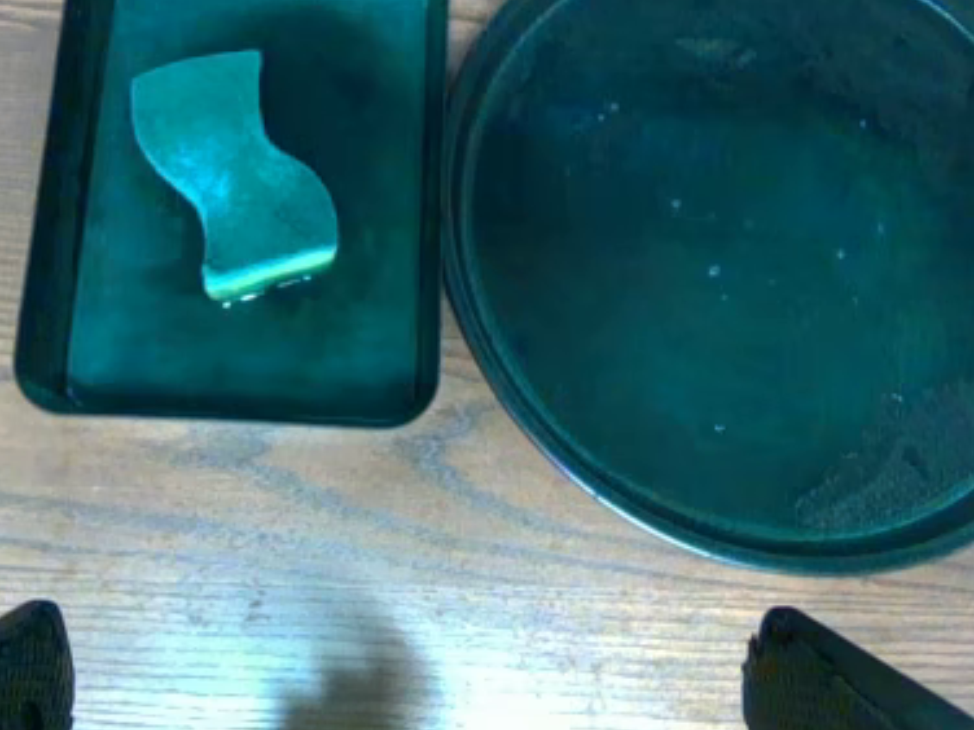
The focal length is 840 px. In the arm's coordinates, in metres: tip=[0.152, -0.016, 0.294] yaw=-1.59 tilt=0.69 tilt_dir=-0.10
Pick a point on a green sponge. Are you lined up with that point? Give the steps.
Green sponge: at (257, 195)
Going straight down, the gripper lands at: (365, 571)
Error right in the picture ~ -0.053 m
Error up in the picture ~ 0.171 m
Picture right, in the arm's axes = (cos(yaw), sin(yaw)) = (cos(-1.59), sin(-1.59)) = (-0.019, -1.000)
Picture up, in the arm's axes = (-sin(yaw), cos(yaw)) = (1.000, -0.019)
Move = error right * picture right + error up * picture up = -0.053 * (-0.019, -1.000) + 0.171 * (1.000, -0.019) = (0.172, 0.050) m
New position = tip + move = (0.152, -0.016) + (0.172, 0.050) = (0.324, 0.034) m
Length of the move = sqrt(0.172**2 + 0.050**2) = 0.179 m
Lined up (within 0.02 m)? 0.179 >= 0.02, so no
